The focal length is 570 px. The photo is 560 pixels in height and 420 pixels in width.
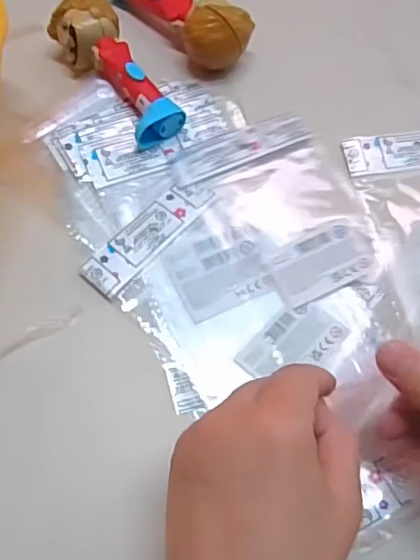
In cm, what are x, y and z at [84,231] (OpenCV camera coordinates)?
(-8.0, -3.1, 35.7)

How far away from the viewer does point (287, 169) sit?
38.5cm

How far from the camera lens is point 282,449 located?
0.205 metres

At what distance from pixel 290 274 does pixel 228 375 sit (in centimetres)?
7.4

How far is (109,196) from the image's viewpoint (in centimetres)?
36.7

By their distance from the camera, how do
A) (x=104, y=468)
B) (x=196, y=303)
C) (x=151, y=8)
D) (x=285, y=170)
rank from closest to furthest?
(x=104, y=468) → (x=196, y=303) → (x=285, y=170) → (x=151, y=8)

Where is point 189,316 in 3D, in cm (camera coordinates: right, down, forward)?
(-1.3, 2.3, 33.9)

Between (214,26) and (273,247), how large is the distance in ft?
0.522

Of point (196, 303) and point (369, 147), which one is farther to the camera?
point (369, 147)

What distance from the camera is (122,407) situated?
0.315 meters

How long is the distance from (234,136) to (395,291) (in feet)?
0.492

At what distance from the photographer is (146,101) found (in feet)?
1.244

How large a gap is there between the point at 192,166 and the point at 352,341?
15.5 cm

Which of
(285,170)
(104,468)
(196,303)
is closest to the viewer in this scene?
(104,468)

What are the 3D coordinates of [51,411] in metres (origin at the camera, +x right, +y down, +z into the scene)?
(-0.090, 0.075, 0.313)

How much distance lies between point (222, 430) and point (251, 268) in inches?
6.05

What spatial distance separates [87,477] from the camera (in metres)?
0.300

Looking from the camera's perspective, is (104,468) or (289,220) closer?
(104,468)

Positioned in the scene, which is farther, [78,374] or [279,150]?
[279,150]

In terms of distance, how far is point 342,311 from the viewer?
1.119 feet

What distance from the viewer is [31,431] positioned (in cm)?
30.7

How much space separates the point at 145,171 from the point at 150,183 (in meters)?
0.010

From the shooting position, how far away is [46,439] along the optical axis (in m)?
0.307
